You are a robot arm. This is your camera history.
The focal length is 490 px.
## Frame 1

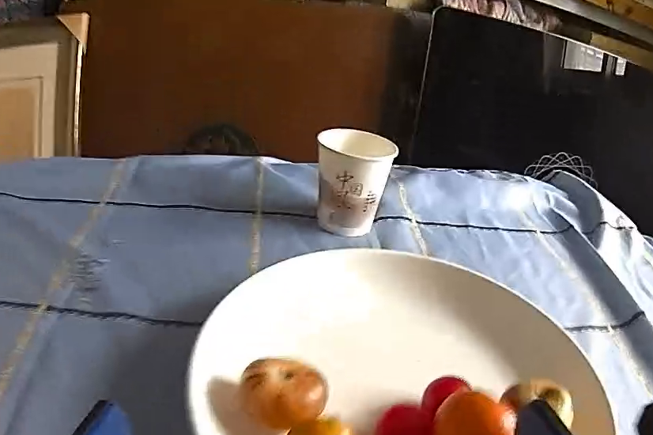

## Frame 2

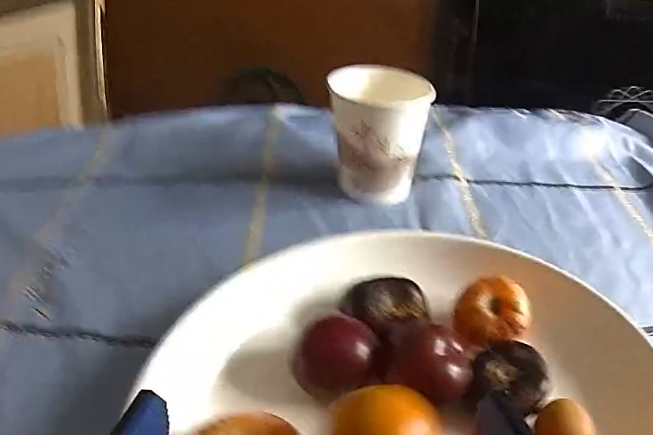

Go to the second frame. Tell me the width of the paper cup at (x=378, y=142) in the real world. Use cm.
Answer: 6.3 centimeters
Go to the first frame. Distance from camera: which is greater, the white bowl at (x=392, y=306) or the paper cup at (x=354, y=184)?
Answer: the paper cup
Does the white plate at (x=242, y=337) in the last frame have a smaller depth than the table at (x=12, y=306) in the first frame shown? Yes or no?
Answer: yes
